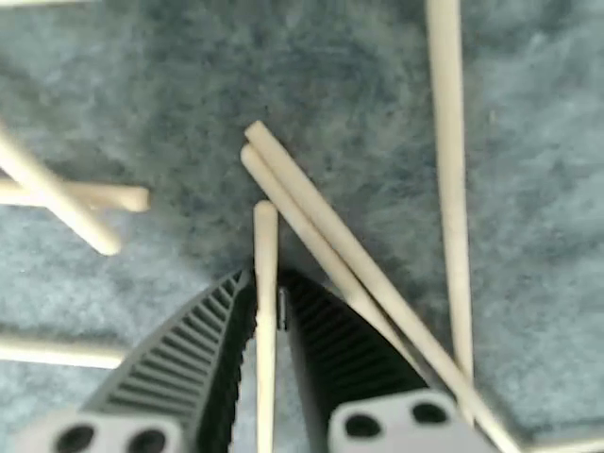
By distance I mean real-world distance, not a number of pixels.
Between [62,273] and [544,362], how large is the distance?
0.16 metres

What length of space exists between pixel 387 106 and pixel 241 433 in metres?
0.14

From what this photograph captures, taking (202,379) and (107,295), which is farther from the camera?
(107,295)

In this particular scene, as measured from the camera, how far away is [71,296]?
0.13m

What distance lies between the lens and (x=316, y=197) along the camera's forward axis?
104 mm

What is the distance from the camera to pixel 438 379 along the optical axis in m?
0.15

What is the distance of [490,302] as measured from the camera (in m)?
0.13

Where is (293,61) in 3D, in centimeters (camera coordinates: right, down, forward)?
(0.0, -3.2, 8.5)

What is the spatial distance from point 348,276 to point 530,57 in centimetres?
6.8

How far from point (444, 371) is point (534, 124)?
88 mm

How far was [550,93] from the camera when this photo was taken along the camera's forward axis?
9.0 centimetres

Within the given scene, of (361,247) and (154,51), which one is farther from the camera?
(361,247)

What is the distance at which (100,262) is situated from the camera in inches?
4.71

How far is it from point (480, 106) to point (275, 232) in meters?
0.06

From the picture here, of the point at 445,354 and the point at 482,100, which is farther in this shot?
the point at 445,354

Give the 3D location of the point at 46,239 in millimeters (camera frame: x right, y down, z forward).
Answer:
(-65, 4, 114)

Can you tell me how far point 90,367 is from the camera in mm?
150

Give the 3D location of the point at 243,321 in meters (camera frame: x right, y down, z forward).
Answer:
(-0.013, 0.025, 0.109)

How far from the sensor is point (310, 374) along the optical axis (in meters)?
0.09

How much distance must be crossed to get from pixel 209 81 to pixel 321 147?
2.8cm

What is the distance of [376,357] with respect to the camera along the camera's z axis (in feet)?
0.30
